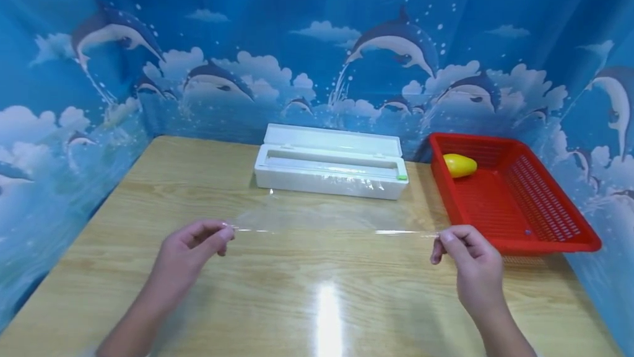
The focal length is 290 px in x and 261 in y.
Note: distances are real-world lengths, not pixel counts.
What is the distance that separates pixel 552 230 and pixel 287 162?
604 mm

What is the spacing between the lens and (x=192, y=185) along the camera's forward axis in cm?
68.3

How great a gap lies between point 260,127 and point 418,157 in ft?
1.447

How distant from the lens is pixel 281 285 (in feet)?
1.778

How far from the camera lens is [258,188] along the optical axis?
0.700 m

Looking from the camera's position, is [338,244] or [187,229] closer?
[187,229]

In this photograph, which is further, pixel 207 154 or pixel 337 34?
pixel 207 154

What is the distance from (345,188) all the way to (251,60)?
0.369m

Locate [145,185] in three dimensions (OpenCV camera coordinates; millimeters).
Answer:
(-379, 18, 665)

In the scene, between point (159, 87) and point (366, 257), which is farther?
point (159, 87)

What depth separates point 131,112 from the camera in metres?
0.674

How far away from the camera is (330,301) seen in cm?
52.4

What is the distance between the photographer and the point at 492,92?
2.165 ft

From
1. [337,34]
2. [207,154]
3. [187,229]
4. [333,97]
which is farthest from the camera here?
[207,154]

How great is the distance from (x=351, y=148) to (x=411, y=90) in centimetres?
19.8

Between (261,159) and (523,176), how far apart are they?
661 millimetres

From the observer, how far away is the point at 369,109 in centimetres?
68.7

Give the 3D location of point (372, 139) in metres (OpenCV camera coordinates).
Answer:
(0.141, -0.109, 0.733)

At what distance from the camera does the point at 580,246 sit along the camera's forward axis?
0.540 metres

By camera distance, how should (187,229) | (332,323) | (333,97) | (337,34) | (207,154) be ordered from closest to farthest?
(187,229), (332,323), (337,34), (333,97), (207,154)

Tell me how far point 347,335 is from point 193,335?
0.241 meters

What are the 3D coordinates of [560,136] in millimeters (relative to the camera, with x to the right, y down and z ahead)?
(552, -106, 644)

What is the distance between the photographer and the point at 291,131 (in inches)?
28.29
